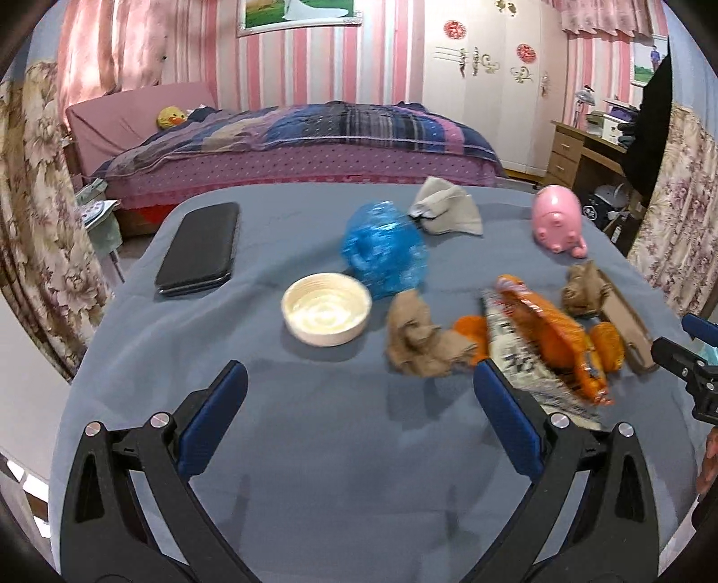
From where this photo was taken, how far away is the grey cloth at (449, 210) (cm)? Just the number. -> 30.1
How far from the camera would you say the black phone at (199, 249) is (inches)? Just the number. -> 9.7
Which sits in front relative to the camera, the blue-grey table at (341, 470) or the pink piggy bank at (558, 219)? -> blue-grey table
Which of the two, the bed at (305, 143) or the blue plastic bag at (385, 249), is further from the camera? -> bed
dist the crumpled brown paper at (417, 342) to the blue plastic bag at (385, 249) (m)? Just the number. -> 0.083
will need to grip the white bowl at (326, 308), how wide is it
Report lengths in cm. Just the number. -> 6.2
